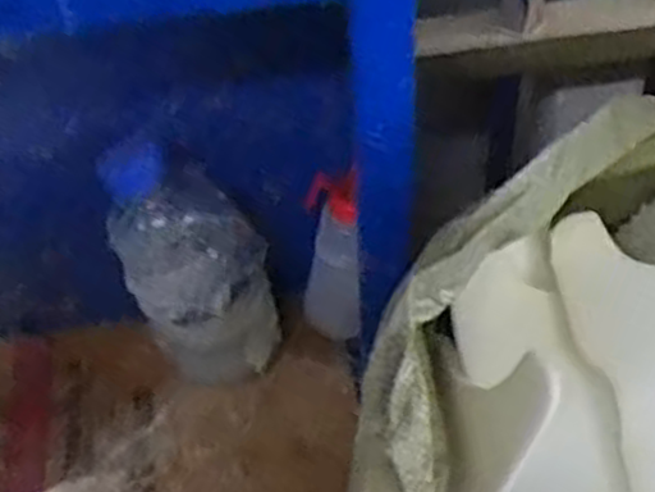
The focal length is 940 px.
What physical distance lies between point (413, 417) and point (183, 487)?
0.230 m

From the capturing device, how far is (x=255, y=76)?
0.558m

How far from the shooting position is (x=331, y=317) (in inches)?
25.50

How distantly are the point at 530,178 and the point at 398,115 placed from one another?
83 mm

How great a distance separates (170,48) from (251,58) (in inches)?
1.98

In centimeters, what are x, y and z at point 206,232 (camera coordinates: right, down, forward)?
(-7.2, -0.8, 56.1)

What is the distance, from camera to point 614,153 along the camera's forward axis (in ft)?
1.491

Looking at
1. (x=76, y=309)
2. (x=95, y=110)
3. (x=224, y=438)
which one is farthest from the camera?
(x=76, y=309)

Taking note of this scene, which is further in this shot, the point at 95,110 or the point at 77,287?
the point at 77,287

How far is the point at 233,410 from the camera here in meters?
0.618

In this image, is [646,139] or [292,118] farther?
[292,118]

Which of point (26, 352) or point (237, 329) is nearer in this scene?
point (237, 329)

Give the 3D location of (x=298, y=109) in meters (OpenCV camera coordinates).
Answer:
(-0.018, -0.082, 0.580)

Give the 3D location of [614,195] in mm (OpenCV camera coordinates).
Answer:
(190, -33, 638)

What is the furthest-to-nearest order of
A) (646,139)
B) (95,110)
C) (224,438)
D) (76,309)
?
1. (76,309)
2. (224,438)
3. (95,110)
4. (646,139)

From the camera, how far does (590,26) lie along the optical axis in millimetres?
596

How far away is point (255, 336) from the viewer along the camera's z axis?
24.89 inches

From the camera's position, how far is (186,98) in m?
0.554

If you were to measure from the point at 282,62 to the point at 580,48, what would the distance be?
7.77 inches

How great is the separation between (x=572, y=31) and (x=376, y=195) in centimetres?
18.4

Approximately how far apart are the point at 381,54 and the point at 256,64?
0.124 meters

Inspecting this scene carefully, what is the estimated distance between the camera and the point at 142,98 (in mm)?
539

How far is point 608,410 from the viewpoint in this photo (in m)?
0.484
